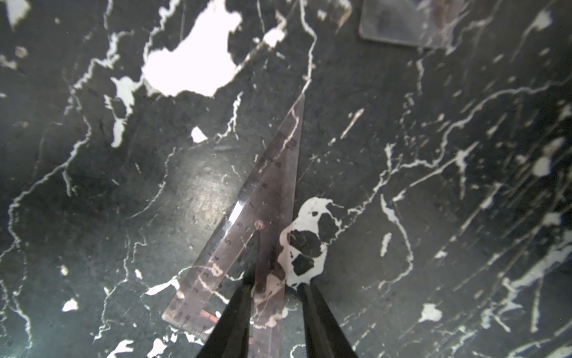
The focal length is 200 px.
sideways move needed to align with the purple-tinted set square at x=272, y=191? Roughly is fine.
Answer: left by 3 millimetres
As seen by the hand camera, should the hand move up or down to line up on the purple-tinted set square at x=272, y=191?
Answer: up
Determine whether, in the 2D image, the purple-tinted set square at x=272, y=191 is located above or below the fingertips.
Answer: above
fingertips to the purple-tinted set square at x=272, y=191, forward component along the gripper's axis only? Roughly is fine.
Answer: 12 millimetres
